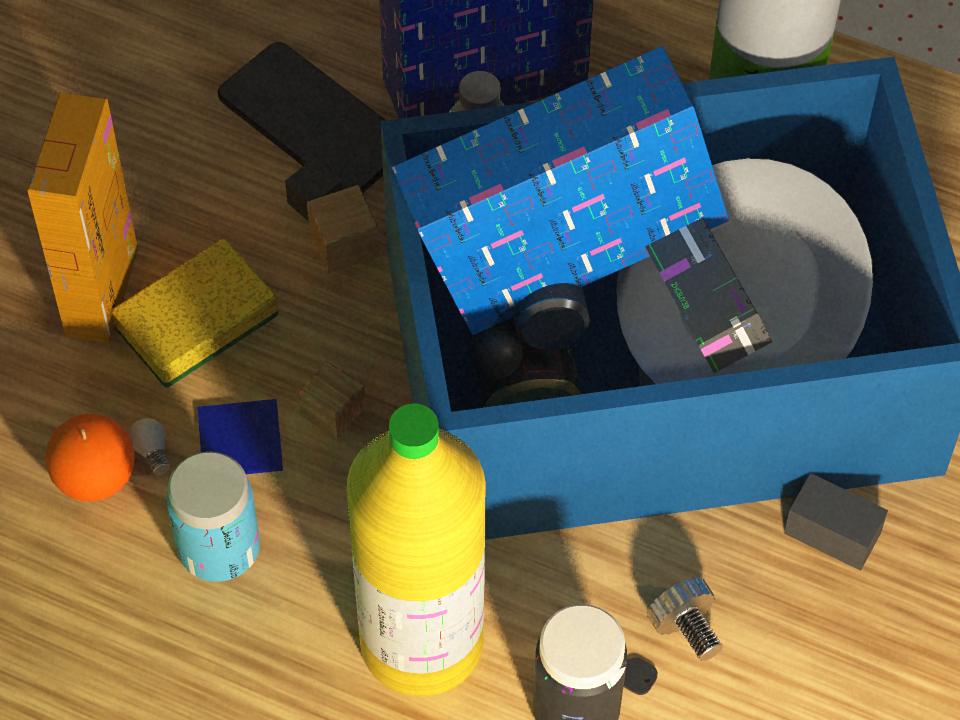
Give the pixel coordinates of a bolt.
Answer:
(687, 616)

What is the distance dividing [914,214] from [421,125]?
35.8 cm

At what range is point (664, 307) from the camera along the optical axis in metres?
1.861

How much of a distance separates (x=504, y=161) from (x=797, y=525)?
357 millimetres

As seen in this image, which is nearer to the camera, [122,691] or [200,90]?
[122,691]

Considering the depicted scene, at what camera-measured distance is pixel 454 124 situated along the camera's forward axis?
5.999 feet

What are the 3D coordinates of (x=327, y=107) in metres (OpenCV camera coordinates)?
(-0.122, -0.202, 2.036)

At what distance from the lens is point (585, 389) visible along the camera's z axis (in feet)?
6.263

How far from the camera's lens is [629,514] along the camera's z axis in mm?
1849

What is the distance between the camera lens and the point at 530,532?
184.9 centimetres

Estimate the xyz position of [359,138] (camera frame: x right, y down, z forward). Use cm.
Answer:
(-9.6, -17.6, 202.0)

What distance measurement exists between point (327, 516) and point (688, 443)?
277 mm

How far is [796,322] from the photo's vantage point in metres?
1.829

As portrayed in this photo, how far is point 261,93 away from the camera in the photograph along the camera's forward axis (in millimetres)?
2043

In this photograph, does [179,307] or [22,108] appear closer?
[179,307]

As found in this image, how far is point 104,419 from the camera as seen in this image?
1839 millimetres

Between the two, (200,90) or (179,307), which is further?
(200,90)

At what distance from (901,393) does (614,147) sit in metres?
0.270

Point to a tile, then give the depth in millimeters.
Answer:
(243, 434), 1886 millimeters
